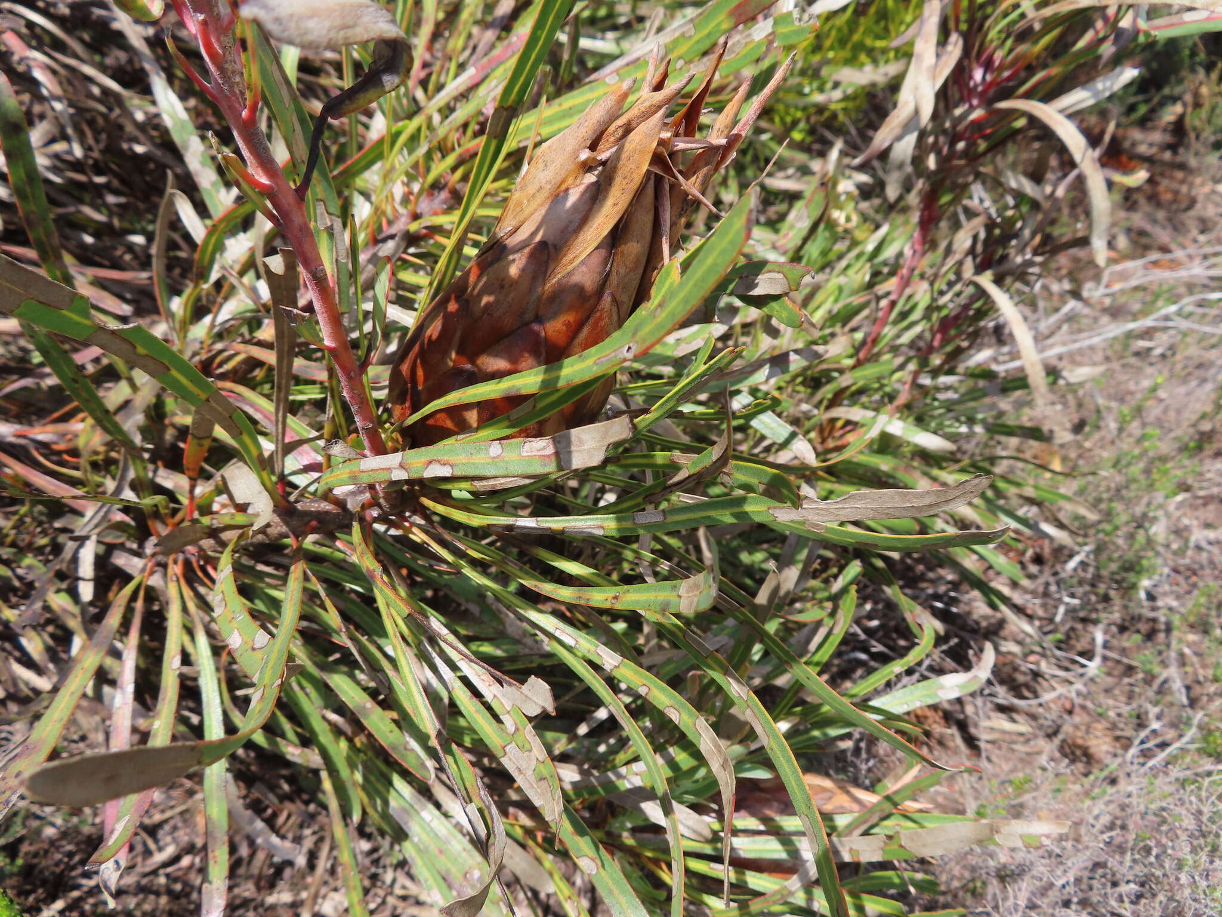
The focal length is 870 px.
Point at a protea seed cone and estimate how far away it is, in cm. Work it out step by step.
Position in the image: (568, 255)
Endpoints: (411, 442), (784, 67)
Apparent span = √((784 - 411)² + (442 - 67)²) = 529 px
True span ≈ 12.0 cm
Depth = focal length · true span / apparent span = 870 · 12.0 / 529 = 19.7 cm
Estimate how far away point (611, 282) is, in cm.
19.7
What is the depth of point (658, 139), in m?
0.181
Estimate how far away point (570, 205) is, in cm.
19.4
